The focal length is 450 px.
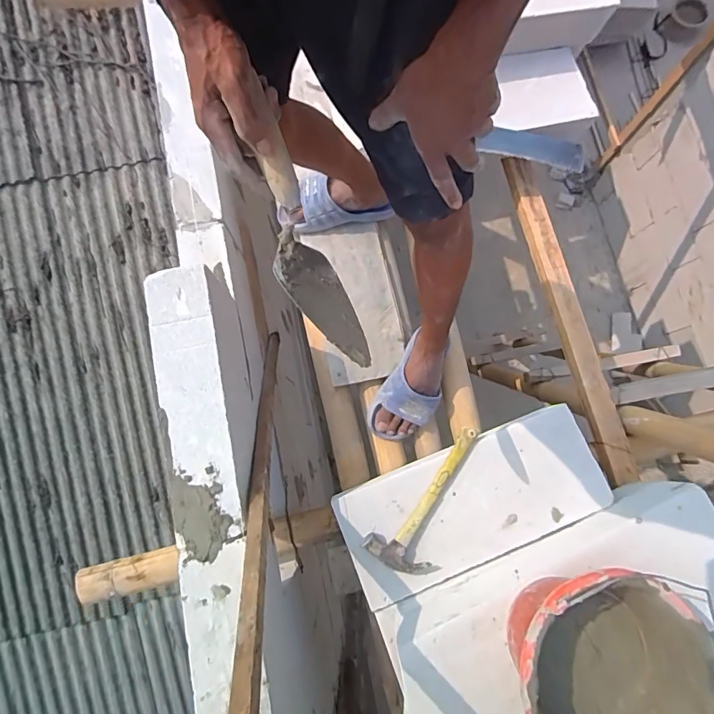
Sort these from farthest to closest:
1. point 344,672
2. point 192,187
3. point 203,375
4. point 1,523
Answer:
point 1,523
point 344,672
point 192,187
point 203,375

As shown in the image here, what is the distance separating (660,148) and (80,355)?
9.689 ft

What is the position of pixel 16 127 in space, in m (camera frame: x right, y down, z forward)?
(-1.614, -1.084, 2.115)

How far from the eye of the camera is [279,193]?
446 millimetres

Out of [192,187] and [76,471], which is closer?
[192,187]

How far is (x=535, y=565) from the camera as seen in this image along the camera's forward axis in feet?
2.46

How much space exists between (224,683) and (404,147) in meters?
0.69

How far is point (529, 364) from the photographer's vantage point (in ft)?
8.14

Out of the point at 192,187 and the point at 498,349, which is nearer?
the point at 192,187

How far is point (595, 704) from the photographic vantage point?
0.60m

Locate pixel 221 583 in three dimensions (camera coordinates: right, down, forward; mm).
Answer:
(-182, 305, 602)

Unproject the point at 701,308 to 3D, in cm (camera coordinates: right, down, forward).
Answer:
(165.8, -23.3, 215.1)

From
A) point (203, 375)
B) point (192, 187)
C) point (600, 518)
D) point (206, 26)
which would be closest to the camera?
point (206, 26)

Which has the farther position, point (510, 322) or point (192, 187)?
point (510, 322)

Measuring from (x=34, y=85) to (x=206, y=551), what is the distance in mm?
2546

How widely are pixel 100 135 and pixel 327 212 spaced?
1.86 meters

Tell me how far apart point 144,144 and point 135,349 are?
1.00 m

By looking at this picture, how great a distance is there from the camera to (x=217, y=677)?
584 mm

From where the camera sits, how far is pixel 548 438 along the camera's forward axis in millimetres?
837

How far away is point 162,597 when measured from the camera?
2.13 meters

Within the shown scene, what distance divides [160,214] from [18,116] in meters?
0.80

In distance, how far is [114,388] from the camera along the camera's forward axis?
214.0 cm

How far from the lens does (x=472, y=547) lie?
2.550 feet
